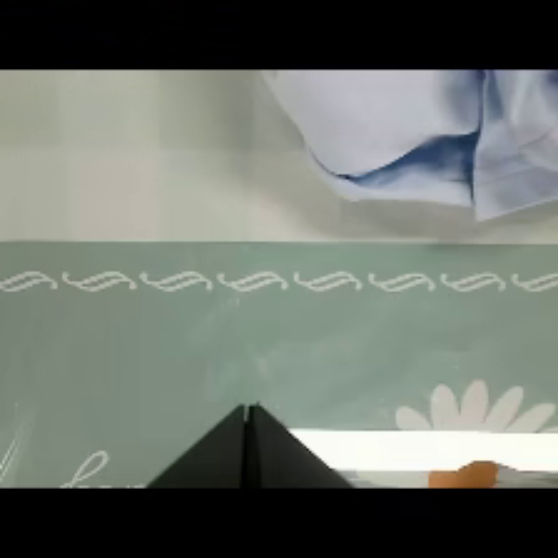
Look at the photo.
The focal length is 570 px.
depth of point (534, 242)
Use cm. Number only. 29.3
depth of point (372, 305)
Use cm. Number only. 29.8
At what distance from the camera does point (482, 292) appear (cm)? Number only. 30.0
